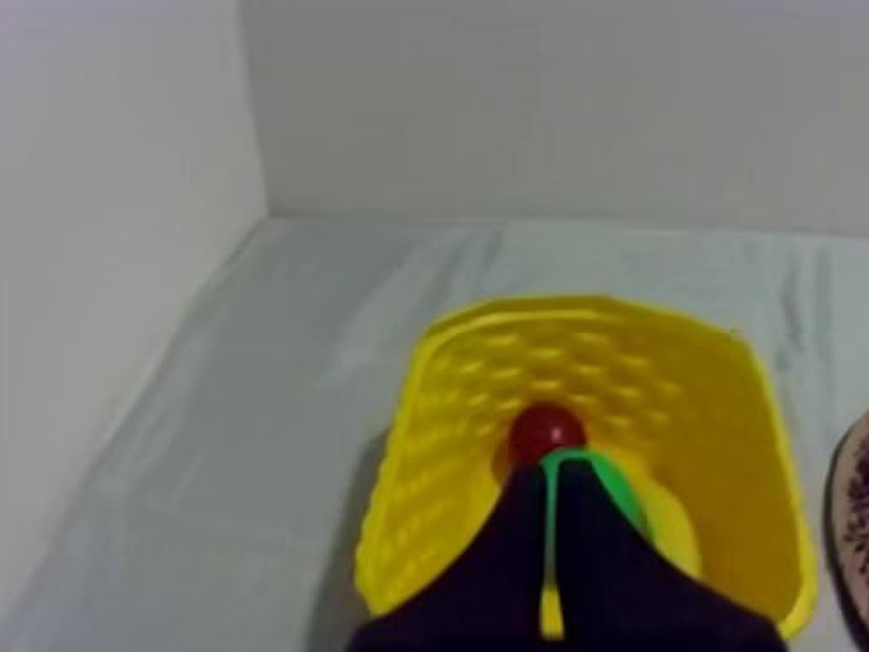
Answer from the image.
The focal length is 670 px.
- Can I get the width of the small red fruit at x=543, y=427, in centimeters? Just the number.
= 4.4
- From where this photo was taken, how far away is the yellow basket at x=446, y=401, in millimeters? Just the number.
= 393
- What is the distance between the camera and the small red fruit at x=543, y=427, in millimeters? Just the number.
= 411
